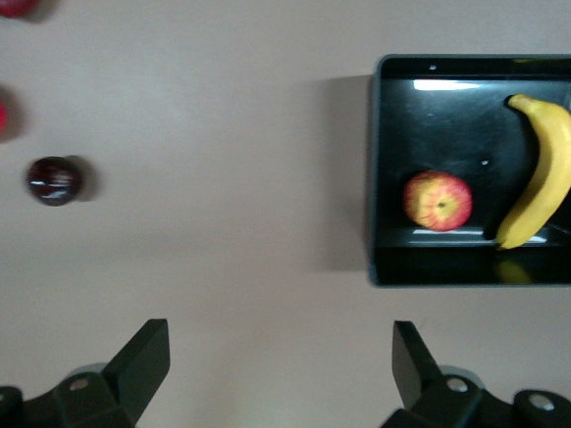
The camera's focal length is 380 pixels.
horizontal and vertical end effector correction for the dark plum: left: 28 cm, up: 6 cm
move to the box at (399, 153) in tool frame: right: 13 cm, up: 9 cm, forward: 32 cm
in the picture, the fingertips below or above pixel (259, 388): above
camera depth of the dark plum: 44 cm
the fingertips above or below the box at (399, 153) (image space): below
